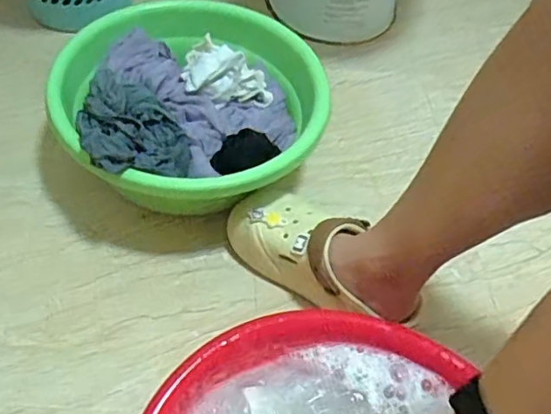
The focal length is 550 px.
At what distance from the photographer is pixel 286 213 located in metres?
0.689

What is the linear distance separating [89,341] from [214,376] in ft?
0.621

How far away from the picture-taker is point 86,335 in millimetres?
620

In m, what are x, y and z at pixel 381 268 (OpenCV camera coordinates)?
(0.105, 0.063, 0.602)

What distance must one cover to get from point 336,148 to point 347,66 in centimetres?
19.0

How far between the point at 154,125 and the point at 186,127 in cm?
4.3

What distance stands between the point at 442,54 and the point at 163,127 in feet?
1.876

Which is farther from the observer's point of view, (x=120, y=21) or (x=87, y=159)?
(x=120, y=21)

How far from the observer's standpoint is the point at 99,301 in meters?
0.644

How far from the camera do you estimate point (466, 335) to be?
2.348 ft

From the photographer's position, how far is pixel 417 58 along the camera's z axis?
39.54 inches

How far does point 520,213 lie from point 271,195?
30.3 centimetres

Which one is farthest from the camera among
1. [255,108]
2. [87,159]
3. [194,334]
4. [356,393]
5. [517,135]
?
[255,108]

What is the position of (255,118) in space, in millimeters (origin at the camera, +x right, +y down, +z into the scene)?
(-29, -117, 731)

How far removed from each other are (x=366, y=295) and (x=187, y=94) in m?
0.327

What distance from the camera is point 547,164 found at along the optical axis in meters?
0.481

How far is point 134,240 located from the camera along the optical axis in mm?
708

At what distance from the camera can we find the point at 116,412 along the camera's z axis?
1.894ft

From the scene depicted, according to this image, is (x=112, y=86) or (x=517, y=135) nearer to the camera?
(x=517, y=135)

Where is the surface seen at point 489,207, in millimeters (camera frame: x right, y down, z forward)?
(184, 0, 525)

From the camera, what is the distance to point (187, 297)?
2.206 feet

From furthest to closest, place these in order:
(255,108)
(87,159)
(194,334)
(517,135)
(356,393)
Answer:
(255,108), (194,334), (87,159), (356,393), (517,135)

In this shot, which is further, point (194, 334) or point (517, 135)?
point (194, 334)
